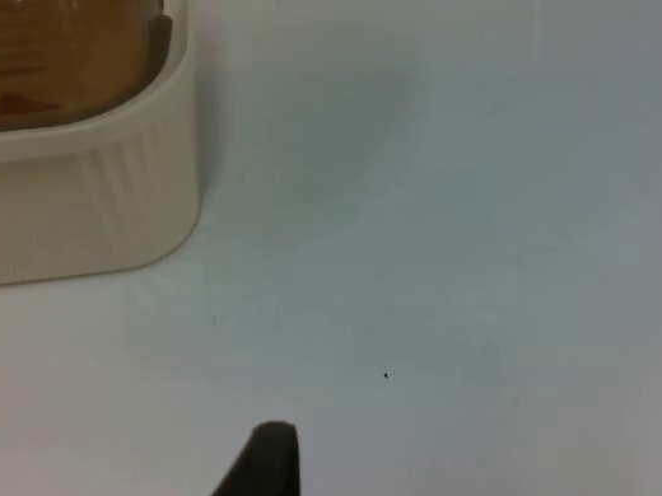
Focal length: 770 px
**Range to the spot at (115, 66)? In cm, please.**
40.6 cm

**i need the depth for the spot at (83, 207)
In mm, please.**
441 mm

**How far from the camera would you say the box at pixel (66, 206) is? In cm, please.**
43.7 cm

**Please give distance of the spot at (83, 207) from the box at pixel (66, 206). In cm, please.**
0.9 cm

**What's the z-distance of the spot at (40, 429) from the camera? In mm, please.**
424 mm

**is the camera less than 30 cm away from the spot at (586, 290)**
no

